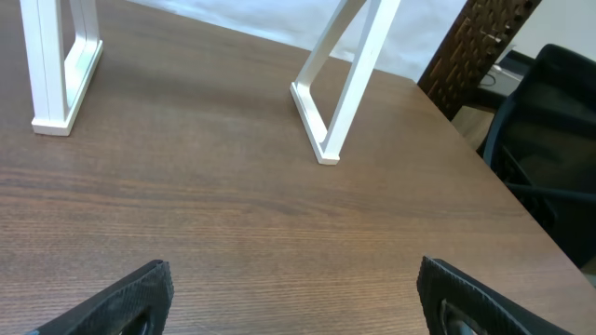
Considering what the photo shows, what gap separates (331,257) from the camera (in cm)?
29.6

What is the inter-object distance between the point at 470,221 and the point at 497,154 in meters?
0.62

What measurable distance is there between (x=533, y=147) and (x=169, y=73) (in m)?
0.94

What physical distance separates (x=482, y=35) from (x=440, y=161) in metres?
0.45

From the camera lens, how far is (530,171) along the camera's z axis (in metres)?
0.83

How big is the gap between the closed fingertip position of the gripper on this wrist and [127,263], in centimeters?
18.1

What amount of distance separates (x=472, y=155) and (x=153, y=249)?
1.886 feet

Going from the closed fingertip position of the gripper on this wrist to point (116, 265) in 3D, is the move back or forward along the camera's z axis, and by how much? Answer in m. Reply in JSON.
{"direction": "forward", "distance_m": 0.121}

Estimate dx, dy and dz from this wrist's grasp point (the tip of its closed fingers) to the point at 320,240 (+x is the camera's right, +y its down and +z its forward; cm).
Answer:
(2.4, 4.1, 20.6)

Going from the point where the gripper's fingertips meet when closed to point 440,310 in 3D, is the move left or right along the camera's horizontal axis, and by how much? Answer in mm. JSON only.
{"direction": "right", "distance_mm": 40}

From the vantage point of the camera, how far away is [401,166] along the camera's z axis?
46.1 cm

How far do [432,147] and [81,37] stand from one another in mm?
544

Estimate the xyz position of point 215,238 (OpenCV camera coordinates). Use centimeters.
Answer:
(-7.0, 6.0, 26.5)

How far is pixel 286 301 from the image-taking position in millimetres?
250

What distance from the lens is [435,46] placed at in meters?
0.73

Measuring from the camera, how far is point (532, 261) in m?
0.41

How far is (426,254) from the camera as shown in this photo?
0.35 m

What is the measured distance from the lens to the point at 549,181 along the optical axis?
2.568 ft

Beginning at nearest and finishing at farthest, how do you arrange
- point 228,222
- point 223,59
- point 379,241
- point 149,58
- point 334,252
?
point 228,222, point 334,252, point 379,241, point 149,58, point 223,59

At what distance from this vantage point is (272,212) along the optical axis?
1.009ft

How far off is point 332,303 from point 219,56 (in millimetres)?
405

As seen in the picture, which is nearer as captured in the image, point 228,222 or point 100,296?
point 100,296

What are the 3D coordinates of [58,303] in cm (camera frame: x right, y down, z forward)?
(-15.1, 8.6, 19.3)

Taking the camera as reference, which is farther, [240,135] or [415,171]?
[415,171]

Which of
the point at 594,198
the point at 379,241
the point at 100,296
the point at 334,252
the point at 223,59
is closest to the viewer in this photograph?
the point at 100,296

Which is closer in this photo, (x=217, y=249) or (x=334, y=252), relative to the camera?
(x=217, y=249)

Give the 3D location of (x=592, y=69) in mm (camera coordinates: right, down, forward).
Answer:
(732, -248, 750)
